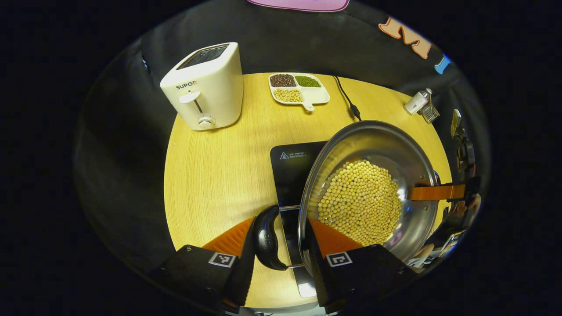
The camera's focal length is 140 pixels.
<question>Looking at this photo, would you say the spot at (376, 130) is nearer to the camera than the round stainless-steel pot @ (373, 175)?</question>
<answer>yes</answer>
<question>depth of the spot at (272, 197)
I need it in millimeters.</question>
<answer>approximately 215 millimeters</answer>
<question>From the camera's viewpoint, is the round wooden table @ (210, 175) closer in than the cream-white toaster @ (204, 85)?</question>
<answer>no</answer>
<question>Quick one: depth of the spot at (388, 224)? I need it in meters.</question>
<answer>approximately 0.165 meters</answer>
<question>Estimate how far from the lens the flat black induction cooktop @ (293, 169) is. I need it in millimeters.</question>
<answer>approximately 201 millimeters</answer>
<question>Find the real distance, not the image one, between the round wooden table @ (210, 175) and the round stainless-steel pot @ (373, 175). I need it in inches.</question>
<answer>approximately 10.9 inches</answer>
